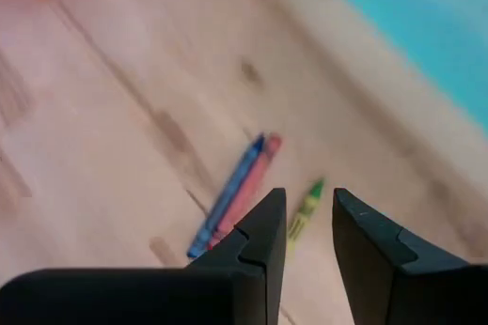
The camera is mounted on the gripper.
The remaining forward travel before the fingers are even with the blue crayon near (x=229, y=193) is 0.079 m.
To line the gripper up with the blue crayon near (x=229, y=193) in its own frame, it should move 0.047 m left and 0.037 m down.
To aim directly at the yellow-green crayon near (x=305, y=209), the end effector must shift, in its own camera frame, down.
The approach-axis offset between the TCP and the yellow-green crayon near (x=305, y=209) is 0.072 m.
